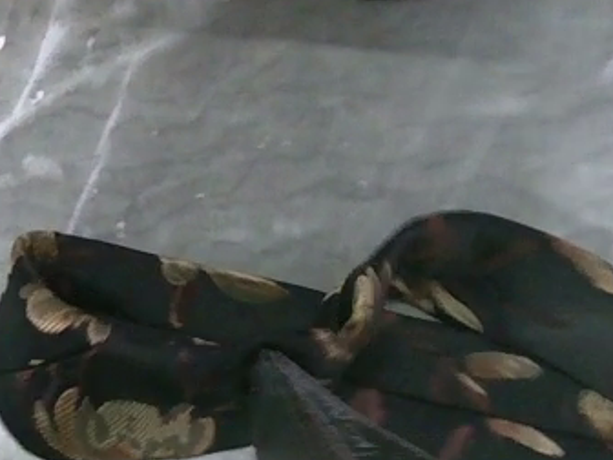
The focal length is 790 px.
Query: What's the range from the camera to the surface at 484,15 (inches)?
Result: 7.7
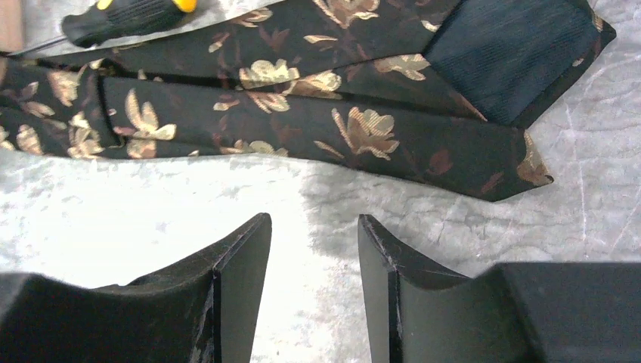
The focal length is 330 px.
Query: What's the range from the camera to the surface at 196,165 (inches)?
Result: 7.5
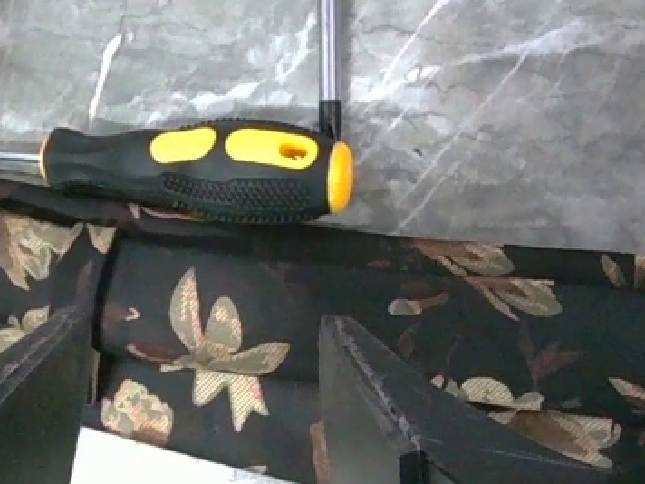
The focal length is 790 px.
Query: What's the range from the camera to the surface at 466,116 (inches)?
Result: 8.1
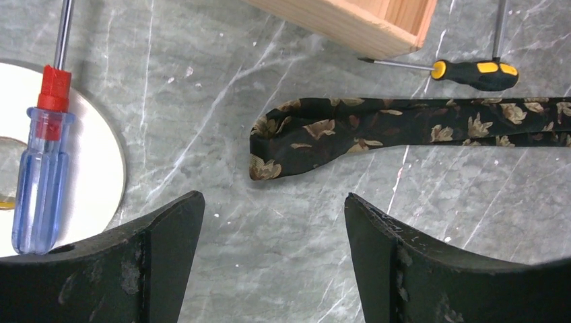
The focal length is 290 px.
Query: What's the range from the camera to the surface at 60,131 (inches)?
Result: 6.1
